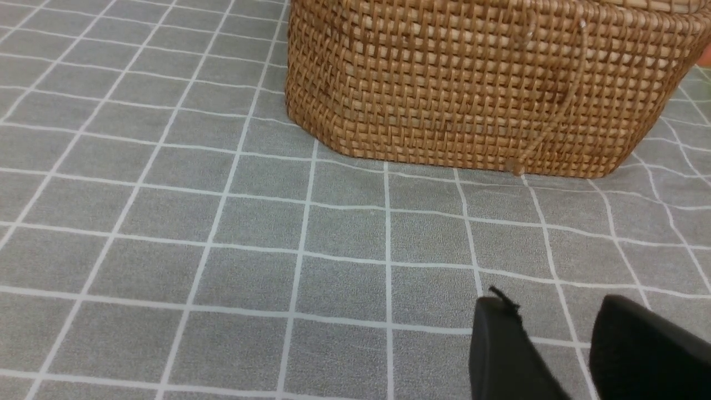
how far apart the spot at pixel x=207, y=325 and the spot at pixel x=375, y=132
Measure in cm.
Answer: 15.7
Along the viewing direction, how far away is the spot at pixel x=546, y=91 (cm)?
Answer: 30.0
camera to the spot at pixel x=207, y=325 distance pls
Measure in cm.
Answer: 23.0
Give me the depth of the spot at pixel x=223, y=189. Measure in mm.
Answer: 294
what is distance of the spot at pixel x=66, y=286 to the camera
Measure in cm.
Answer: 23.3
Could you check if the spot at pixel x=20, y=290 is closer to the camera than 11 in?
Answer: Yes
